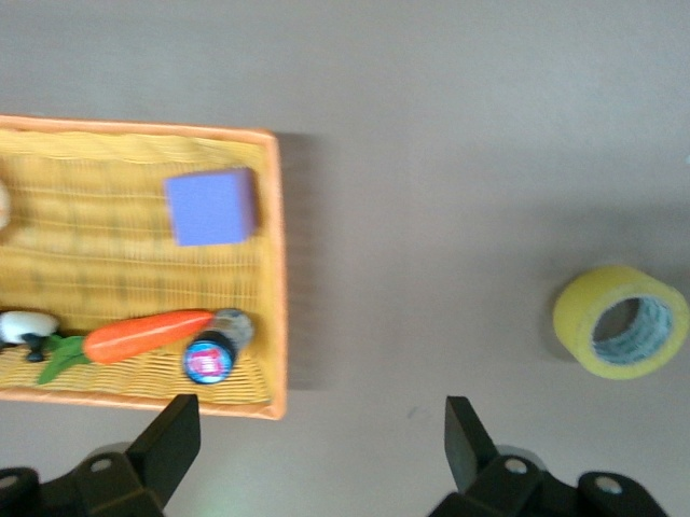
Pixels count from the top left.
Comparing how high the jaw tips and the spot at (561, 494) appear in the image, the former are higher.
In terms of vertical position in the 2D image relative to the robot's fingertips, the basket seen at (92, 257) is further up.
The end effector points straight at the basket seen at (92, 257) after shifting 264mm to the left and 43mm up.
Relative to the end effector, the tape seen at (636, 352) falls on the right.
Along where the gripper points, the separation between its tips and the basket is 283mm.
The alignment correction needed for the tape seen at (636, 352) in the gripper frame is 311mm to the right and 55mm down.
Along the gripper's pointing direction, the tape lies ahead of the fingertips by 265mm.
